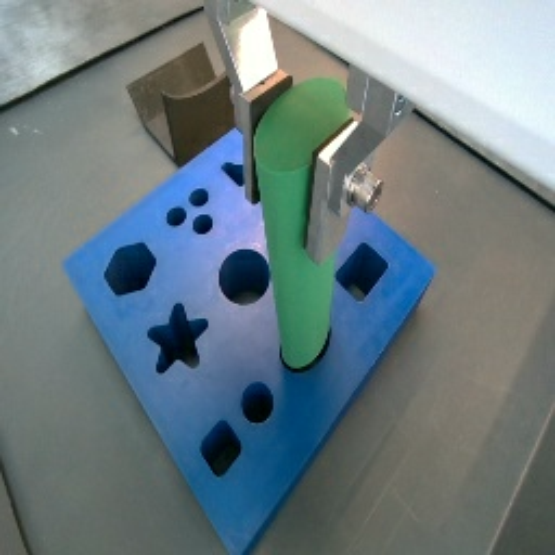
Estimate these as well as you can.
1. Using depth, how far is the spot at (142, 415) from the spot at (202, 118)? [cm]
The distance is about 26.4 cm.
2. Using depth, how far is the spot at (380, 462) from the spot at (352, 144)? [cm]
The distance is about 22.4 cm.
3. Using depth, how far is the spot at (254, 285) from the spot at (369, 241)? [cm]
The distance is about 11.1 cm.
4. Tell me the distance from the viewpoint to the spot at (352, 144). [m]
Roughly 0.111 m from the viewpoint.
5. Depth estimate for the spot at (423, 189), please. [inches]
Its depth is about 16.0 in.
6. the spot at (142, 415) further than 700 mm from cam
no
